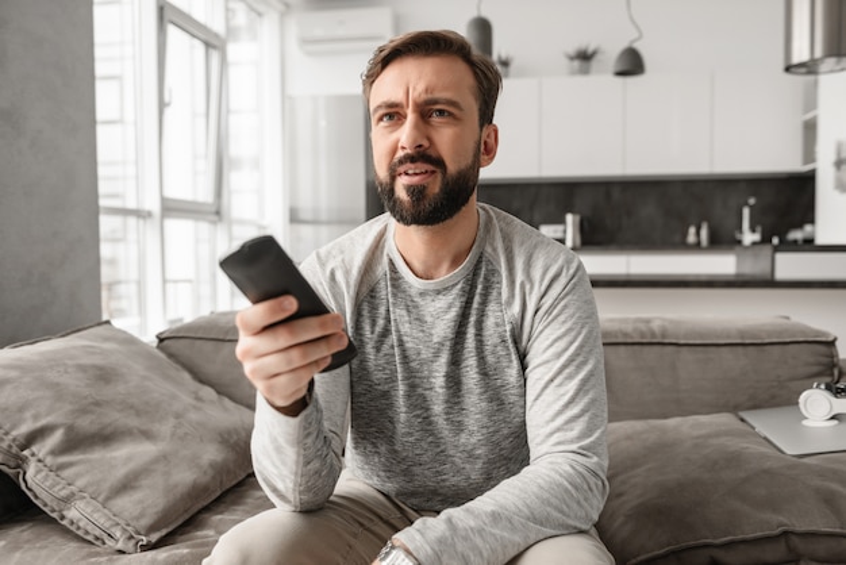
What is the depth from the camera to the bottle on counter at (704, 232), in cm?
598.0
